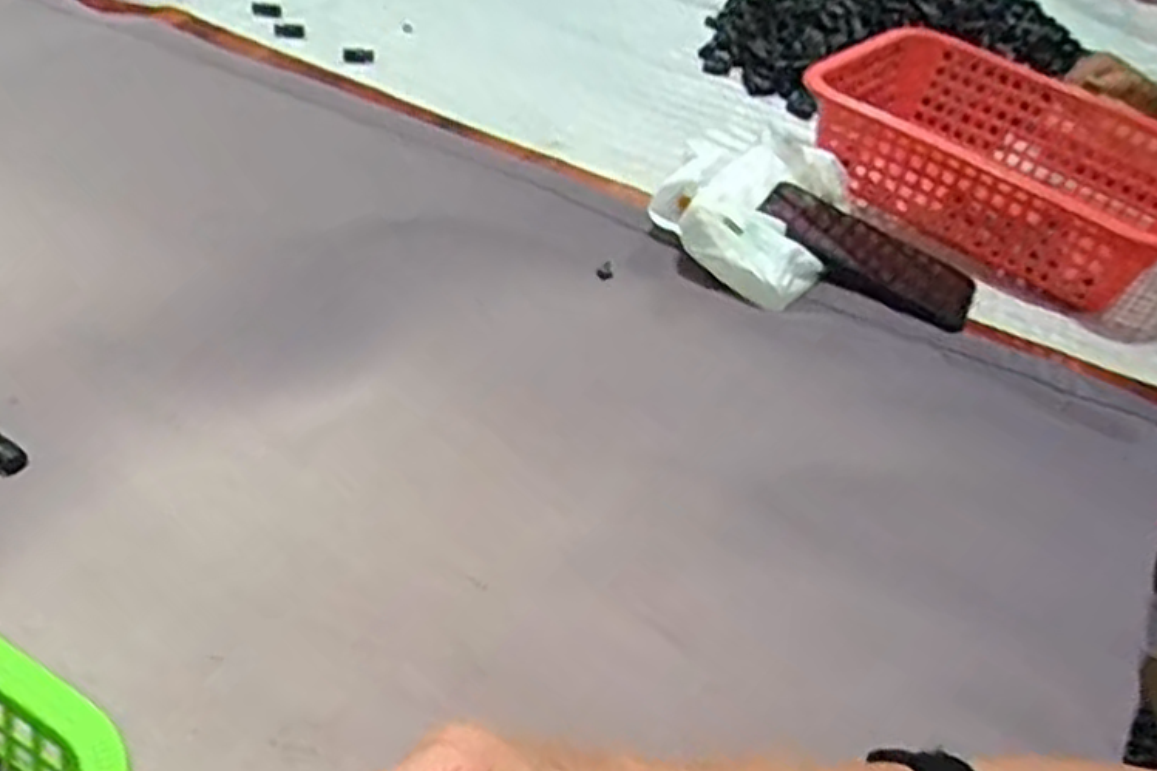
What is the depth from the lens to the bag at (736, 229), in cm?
72.8
